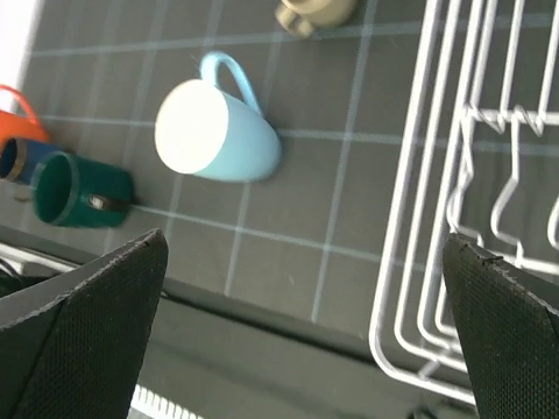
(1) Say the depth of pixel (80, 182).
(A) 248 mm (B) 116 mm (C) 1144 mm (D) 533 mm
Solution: (D) 533 mm
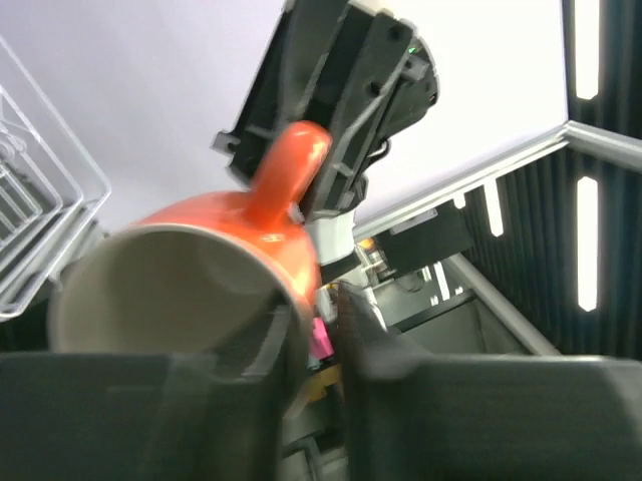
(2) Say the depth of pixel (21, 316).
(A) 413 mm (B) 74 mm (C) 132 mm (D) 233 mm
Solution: (A) 413 mm
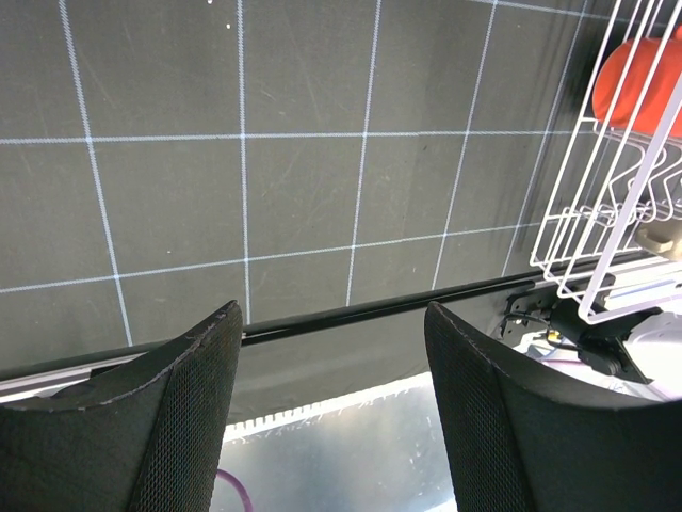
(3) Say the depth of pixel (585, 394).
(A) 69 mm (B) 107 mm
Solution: (A) 69 mm
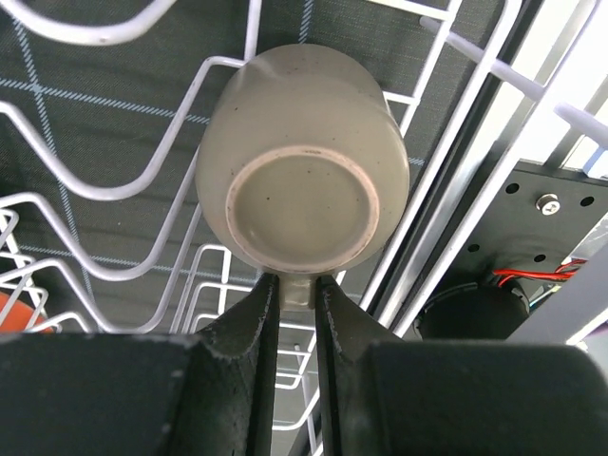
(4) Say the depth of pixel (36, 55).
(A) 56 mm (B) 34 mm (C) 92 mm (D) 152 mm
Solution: (D) 152 mm
